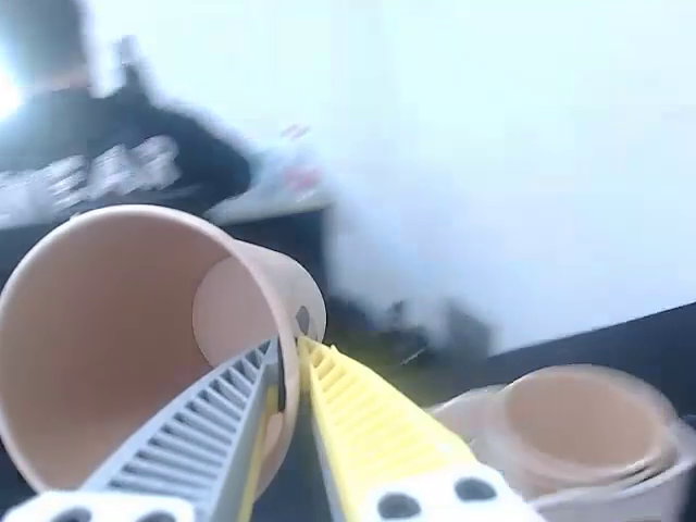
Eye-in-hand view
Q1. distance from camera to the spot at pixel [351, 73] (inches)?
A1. 38.3 in or so.

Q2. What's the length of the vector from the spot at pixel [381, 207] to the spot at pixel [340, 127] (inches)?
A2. 7.3 in or so.

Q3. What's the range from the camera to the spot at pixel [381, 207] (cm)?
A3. The camera is 103.0 cm from the spot at pixel [381, 207].

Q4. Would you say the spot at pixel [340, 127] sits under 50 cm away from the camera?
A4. no

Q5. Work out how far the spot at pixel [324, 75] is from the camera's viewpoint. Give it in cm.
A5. The camera is 100.8 cm from the spot at pixel [324, 75].

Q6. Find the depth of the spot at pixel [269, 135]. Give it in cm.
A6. Approximately 110.9 cm.

